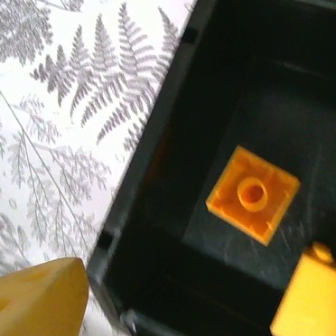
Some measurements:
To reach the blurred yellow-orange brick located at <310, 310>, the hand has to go right.
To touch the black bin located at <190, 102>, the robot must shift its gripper 0.9 cm to the left, 2.0 cm up and 7.7 cm forward.
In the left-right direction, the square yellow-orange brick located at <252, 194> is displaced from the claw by 1.8 cm to the right.
